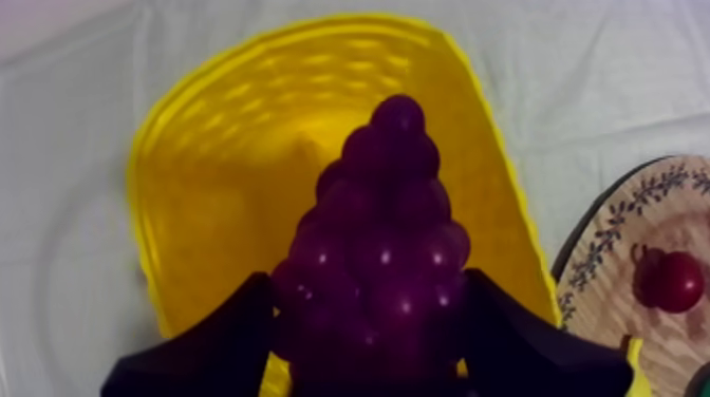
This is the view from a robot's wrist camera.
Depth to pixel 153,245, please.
It's about 0.197 m away.
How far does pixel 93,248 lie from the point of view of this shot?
I'd estimate 0.310 m.
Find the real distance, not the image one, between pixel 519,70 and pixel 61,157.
My estimate is 0.427 m.
